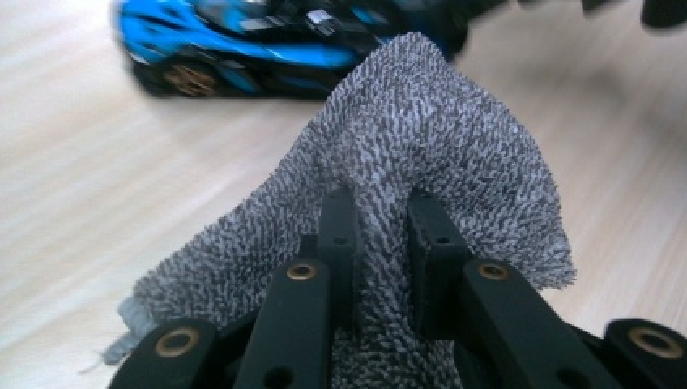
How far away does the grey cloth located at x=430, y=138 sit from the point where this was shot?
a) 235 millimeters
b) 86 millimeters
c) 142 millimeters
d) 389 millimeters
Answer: b) 86 millimeters
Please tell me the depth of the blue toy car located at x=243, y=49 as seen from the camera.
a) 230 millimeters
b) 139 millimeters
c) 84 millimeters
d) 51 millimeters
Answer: b) 139 millimeters
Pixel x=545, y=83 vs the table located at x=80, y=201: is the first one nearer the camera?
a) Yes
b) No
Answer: b) No
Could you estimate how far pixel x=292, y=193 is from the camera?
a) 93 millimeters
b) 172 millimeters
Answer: a) 93 millimeters
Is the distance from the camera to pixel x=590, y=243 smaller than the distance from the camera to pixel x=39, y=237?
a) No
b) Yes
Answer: a) No
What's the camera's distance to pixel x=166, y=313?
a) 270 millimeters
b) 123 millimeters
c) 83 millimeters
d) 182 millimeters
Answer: c) 83 millimeters
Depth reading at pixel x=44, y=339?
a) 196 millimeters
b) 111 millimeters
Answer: b) 111 millimeters
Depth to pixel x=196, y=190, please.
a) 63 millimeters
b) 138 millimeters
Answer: b) 138 millimeters
